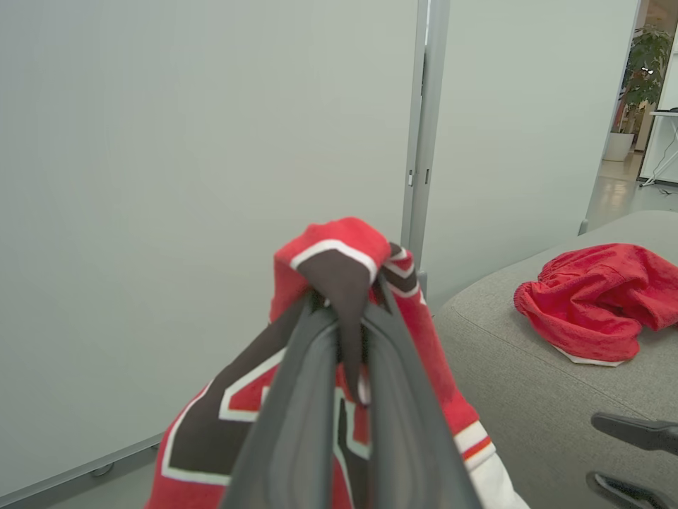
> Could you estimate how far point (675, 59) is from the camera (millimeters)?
about 2609 millimeters
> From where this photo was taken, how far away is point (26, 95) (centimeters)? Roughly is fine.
about 36 centimeters
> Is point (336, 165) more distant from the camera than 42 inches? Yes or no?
no
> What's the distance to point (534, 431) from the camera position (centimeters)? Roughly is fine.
about 43 centimeters
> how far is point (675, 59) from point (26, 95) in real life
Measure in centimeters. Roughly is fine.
about 411 centimeters
